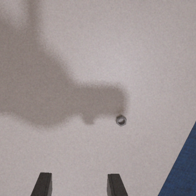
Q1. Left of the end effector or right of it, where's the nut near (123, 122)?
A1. Right

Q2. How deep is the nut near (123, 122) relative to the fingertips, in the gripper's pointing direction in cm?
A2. 7.7 centimetres

